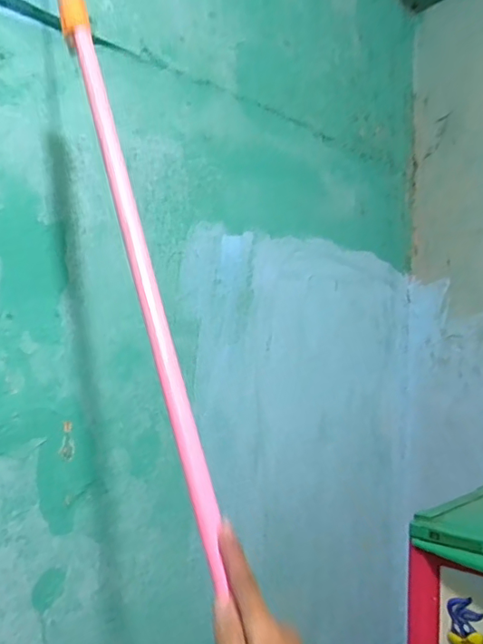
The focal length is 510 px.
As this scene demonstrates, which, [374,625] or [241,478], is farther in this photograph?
[374,625]

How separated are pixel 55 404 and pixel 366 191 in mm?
999

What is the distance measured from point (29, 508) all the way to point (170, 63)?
80.5cm

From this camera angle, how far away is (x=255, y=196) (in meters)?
1.10

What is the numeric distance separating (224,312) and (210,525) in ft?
2.19

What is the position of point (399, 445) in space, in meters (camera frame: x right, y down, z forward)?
(0.447, 0.354, 1.417)

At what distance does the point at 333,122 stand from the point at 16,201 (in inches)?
32.64

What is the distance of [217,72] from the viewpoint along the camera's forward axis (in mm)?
1051

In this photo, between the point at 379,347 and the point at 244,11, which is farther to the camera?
the point at 379,347

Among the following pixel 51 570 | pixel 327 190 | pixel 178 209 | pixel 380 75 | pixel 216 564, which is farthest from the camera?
pixel 380 75

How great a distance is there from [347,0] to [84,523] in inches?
53.78

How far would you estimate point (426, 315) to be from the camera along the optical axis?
1.46m

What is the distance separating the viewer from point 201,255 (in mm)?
1013

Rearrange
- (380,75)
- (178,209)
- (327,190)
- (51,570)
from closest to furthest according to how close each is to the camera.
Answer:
(51,570) < (178,209) < (327,190) < (380,75)

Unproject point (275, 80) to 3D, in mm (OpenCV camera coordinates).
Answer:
(70, -504, 1169)

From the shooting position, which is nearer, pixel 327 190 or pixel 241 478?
pixel 241 478

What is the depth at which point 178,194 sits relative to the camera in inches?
39.03

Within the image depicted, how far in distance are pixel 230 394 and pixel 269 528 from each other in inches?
13.05

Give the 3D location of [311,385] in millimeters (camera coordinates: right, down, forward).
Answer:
(166, 154, 1207)

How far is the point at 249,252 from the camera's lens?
1.08 meters

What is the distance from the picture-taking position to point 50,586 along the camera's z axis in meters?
0.76

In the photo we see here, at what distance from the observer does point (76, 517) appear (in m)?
0.79

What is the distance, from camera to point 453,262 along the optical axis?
1.41 m
